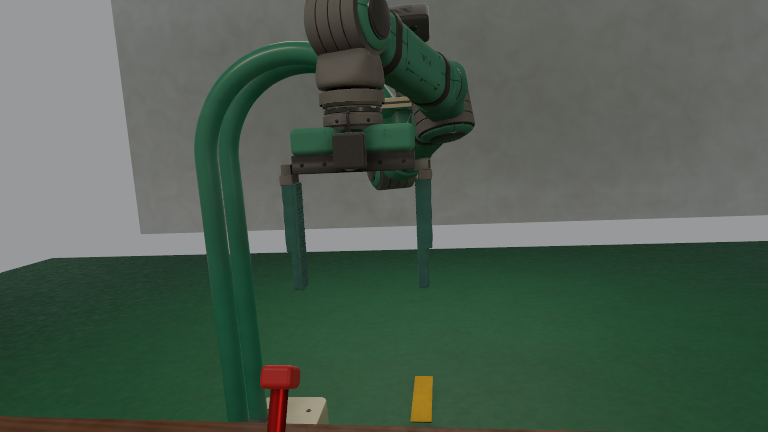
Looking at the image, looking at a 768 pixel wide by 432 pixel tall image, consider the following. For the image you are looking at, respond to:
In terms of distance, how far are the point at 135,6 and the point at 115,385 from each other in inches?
290.37

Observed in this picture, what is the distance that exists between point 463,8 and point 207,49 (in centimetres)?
432.9

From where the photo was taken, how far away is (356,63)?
1.466 ft

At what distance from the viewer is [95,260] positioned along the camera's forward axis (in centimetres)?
627.3

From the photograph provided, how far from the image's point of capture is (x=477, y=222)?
7634 mm

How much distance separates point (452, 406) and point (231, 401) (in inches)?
51.84

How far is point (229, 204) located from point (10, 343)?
3272mm

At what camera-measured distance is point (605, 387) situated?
238.9 cm

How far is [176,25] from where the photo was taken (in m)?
7.757

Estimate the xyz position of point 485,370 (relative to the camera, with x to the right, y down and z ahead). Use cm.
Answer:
(58.9, 89.7, 263.6)

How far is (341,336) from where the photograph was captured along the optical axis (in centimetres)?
323.3

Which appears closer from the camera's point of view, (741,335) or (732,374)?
(732,374)

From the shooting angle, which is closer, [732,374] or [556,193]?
[732,374]

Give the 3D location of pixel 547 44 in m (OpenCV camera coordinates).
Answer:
(2.556, -2.681, 7.101)

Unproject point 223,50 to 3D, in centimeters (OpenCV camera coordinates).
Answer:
(-272.9, -281.4, 772.3)

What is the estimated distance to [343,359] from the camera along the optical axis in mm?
2870

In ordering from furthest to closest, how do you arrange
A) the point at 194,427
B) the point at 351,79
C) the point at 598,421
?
the point at 598,421, the point at 194,427, the point at 351,79

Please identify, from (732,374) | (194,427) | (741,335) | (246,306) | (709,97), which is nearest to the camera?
(194,427)

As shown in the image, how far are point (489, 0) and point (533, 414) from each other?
6.620m

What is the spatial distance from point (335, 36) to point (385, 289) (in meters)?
3.929

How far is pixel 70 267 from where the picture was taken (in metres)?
5.914

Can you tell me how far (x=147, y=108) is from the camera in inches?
316.37

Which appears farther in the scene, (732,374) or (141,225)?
(141,225)
